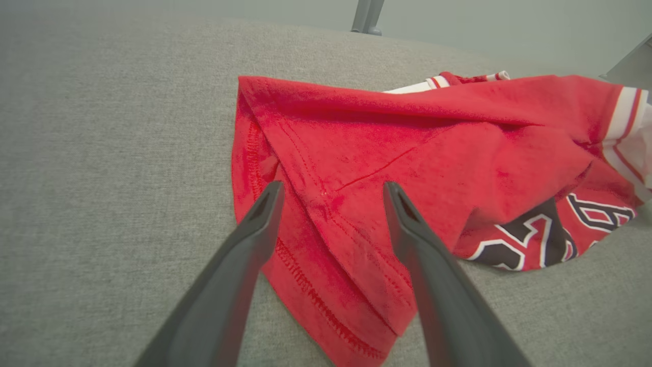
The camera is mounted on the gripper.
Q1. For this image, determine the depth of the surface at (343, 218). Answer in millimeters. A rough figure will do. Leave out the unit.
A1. 132

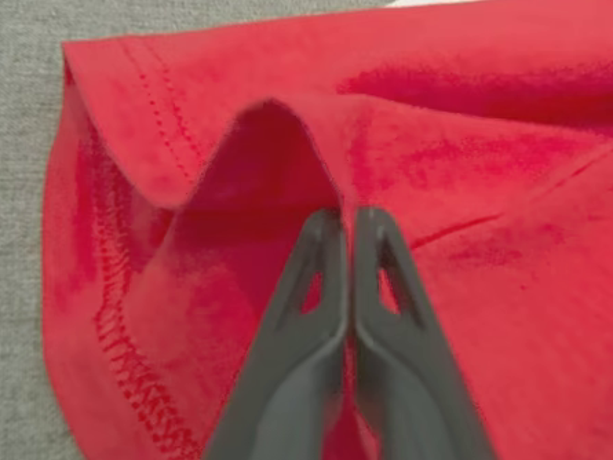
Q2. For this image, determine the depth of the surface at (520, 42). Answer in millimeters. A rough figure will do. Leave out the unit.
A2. 143

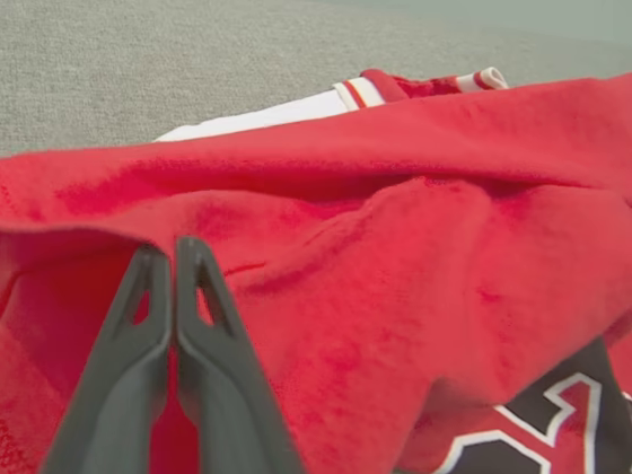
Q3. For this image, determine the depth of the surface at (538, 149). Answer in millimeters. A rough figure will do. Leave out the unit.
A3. 223

